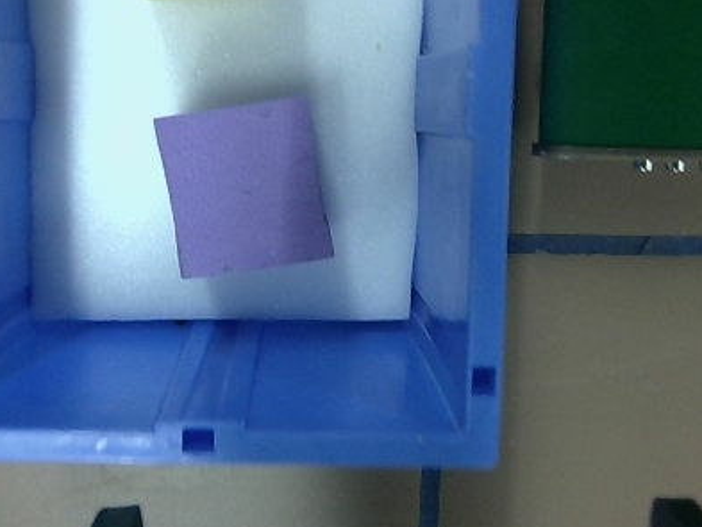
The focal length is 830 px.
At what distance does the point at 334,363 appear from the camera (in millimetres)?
340

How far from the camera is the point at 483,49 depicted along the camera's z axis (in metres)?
0.26

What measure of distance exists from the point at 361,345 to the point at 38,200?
0.15m

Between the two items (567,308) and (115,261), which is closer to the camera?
(115,261)

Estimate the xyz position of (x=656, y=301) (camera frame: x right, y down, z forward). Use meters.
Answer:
(0.154, 0.019, 0.422)

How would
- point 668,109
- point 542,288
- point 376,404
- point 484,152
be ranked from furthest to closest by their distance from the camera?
1. point 542,288
2. point 668,109
3. point 376,404
4. point 484,152

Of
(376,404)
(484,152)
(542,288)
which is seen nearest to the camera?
(484,152)

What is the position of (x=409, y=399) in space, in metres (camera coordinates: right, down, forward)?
(0.022, 0.050, 0.310)

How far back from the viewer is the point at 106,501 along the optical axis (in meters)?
0.42

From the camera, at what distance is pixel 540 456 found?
0.43m

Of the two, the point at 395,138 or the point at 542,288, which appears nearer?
the point at 395,138

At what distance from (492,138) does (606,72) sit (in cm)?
8.9

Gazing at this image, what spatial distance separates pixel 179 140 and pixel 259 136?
3.0 cm

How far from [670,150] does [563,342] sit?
124mm

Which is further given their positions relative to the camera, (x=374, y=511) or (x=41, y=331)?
(x=374, y=511)

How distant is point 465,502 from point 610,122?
0.700 ft

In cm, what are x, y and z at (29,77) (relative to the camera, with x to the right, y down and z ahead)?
(-13.6, -7.9, 34.3)

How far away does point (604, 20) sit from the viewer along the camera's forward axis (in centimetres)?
32.5

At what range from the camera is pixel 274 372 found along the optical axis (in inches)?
12.90

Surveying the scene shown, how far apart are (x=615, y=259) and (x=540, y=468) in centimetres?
11.5

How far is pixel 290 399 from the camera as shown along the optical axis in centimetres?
30.4

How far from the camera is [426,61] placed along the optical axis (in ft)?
1.12

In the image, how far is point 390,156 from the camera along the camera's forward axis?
0.36 meters
